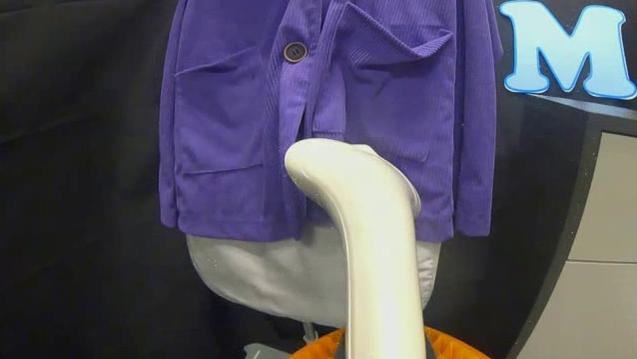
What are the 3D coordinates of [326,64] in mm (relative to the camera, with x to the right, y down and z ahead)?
(4, -111, 263)

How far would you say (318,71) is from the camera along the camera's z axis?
0.862 feet

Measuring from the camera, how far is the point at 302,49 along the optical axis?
0.887 feet

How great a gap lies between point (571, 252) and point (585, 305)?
0.091 m

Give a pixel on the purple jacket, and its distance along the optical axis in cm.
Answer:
[323,67], 26.3 cm

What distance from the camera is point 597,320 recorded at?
237 millimetres

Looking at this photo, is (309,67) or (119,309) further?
(119,309)

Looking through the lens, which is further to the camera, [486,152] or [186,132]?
[186,132]

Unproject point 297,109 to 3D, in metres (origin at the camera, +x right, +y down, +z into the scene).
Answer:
(-0.019, -0.065, 0.261)

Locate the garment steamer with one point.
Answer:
(373, 297)

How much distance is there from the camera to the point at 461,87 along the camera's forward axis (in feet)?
0.879

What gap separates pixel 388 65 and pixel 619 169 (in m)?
0.228

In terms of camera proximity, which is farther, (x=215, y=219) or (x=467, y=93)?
(x=215, y=219)

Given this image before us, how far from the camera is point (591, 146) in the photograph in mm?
200

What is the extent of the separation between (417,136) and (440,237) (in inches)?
4.32

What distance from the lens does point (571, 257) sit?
0.236 metres

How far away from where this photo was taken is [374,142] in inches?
10.98

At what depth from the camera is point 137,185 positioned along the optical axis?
0.818 meters

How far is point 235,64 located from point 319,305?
0.321m
